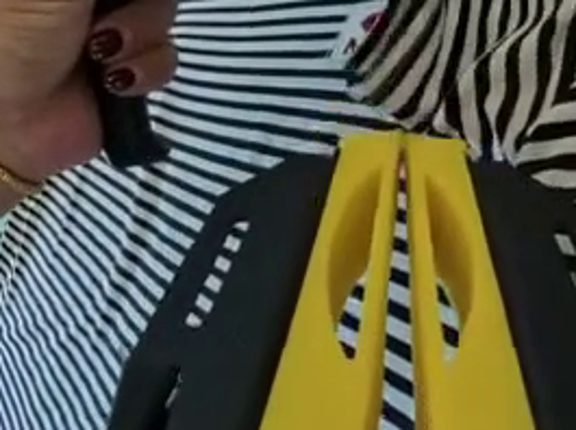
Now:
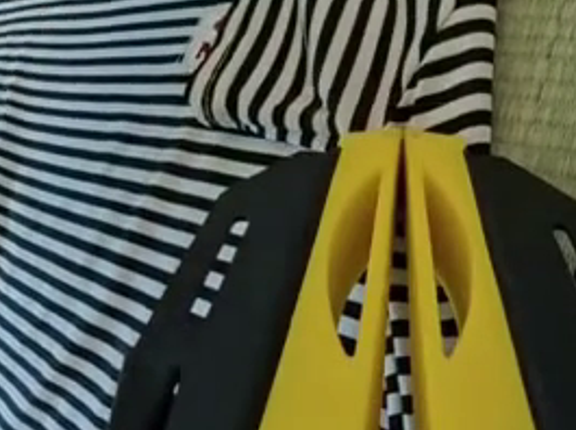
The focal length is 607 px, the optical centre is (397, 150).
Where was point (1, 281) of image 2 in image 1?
[149, 255]
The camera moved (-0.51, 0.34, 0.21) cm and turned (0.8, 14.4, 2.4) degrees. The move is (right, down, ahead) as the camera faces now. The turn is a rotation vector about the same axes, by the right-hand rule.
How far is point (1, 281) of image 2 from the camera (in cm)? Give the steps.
Same point in image 1: (149, 255)
Lens distortion: too large to triangulate
Estimated depth: about 28.9 cm
